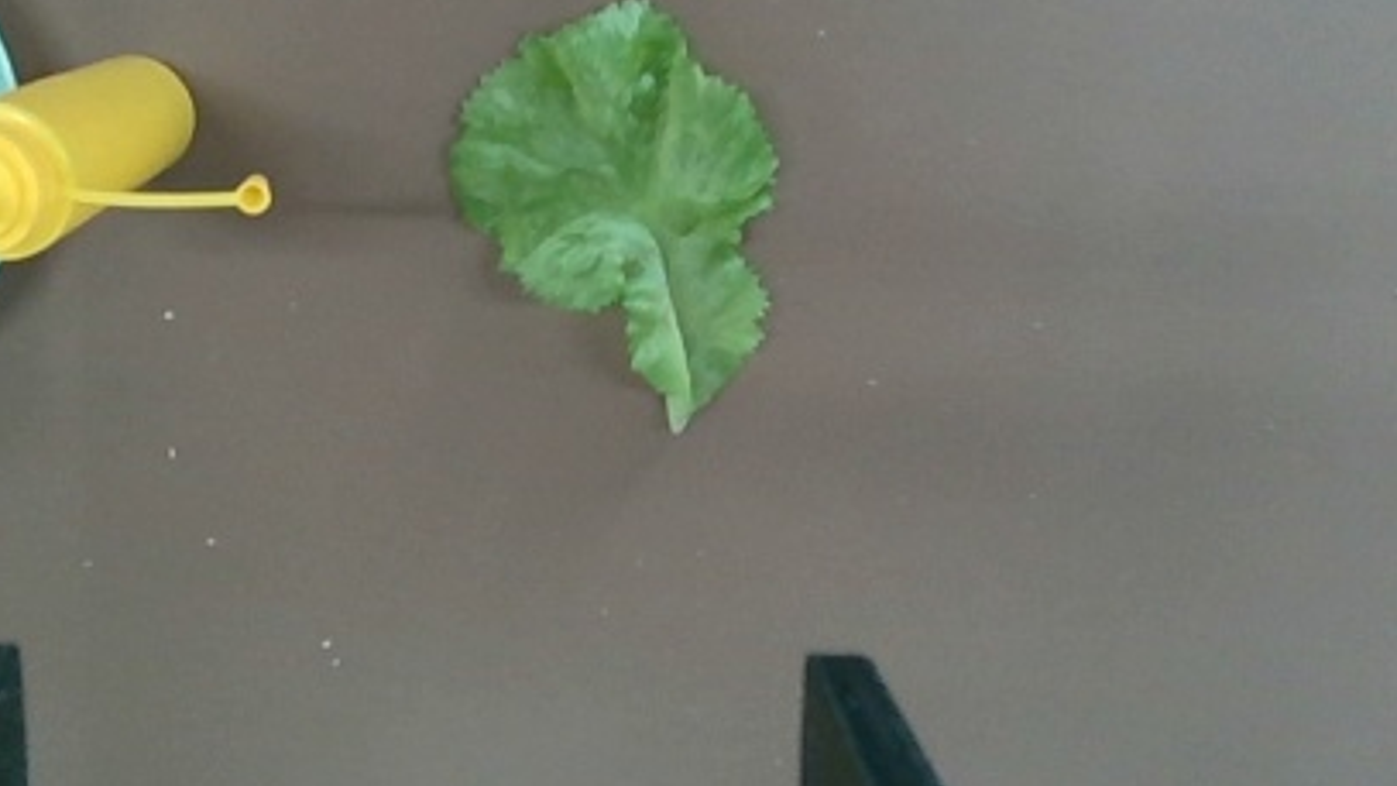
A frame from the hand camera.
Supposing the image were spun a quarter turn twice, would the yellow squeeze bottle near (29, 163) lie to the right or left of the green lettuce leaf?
right
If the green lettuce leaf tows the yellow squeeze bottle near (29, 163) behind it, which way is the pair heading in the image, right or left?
right
